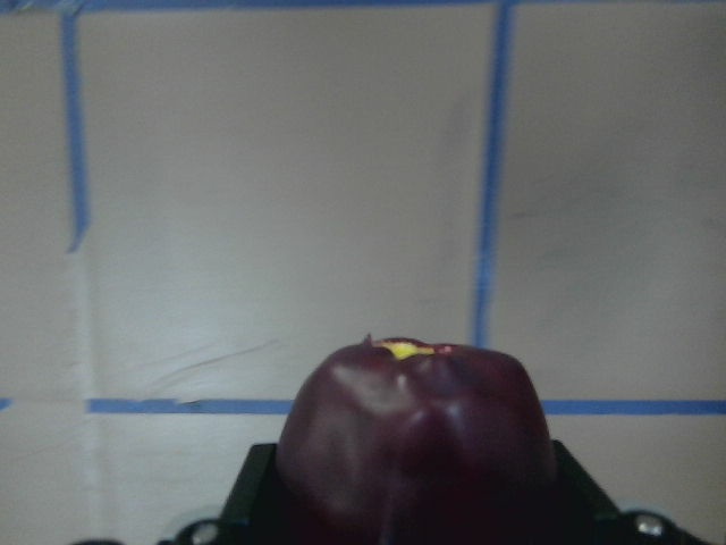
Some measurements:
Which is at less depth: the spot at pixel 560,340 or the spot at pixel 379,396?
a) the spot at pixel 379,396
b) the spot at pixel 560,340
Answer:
a
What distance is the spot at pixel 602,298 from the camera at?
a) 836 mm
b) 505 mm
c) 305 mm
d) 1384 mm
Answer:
c
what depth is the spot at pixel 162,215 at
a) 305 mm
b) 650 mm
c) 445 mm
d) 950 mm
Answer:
a
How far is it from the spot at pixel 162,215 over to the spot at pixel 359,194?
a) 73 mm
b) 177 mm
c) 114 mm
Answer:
c
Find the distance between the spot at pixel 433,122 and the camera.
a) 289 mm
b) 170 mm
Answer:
a
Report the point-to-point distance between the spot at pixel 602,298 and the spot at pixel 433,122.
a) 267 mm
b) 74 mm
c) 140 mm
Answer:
c
